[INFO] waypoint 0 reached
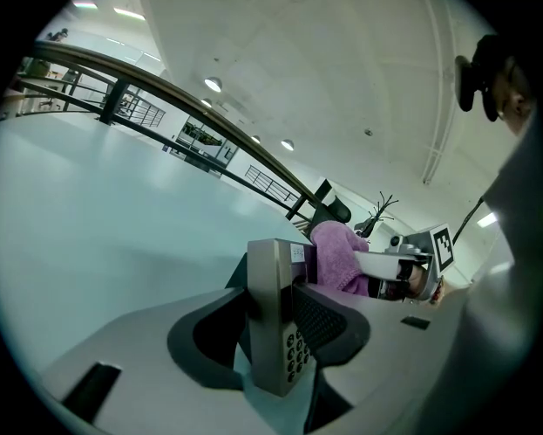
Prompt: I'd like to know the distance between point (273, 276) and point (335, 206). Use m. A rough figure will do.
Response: 1.32 m

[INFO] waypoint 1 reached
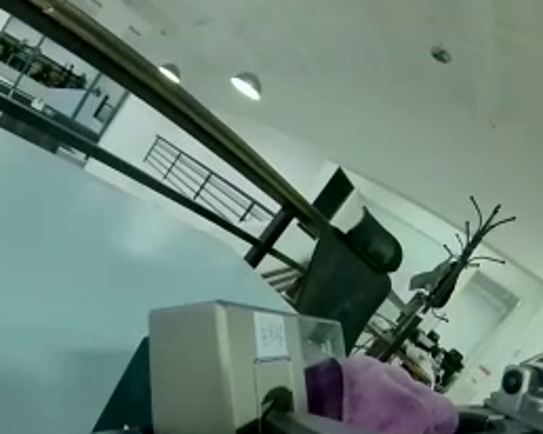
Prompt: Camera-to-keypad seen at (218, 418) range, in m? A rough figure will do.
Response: 0.09 m

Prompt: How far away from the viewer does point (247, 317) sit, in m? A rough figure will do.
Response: 0.10 m

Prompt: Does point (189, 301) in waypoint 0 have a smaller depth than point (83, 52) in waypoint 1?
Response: yes

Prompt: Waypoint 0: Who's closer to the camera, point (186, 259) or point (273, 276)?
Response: point (273, 276)

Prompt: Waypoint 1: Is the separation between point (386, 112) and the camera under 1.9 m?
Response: no

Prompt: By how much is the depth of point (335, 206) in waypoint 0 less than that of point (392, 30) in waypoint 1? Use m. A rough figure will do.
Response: 2.17 m

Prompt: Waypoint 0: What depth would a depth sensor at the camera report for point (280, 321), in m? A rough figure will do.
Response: 0.09 m

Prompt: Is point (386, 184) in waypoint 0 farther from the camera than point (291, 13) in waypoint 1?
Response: no

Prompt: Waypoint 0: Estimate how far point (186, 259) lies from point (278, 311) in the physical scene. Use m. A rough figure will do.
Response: 0.13 m

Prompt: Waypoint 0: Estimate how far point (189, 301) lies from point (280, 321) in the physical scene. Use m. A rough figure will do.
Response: 0.07 m

